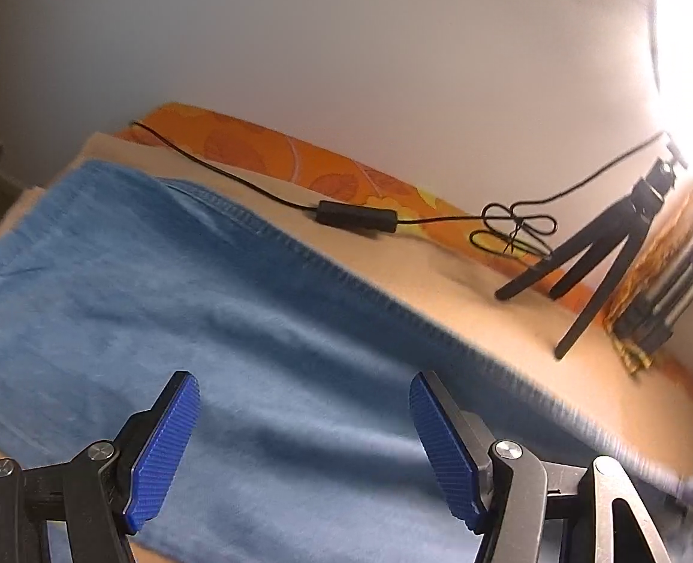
Q1. distance camera pixel (11, 199)
[inches] Digits only.
A1. 22.1

Q2. Any idea how far pixel (322, 149) is from pixel (559, 313)? [inches] Digits only.
A2. 12.6

Q3. Does pixel (174, 202) lie farther from the camera than pixel (322, 149)?
A3. no

Q4. Kindly provide the distance between pixel (174, 202) and pixel (265, 276). [inches] Digits only.
A4. 3.9

Q5. What's the camera depth reading for pixel (171, 29)? [inches] Digits only.
A5. 11.9

Q6. I'm trying to figure out if pixel (559, 313) or pixel (487, 11) is closer to the camera. Which?
A6. pixel (487, 11)

Q7. what is distance of pixel (265, 276) to the camera
[inches] Digits only.
A7. 9.7

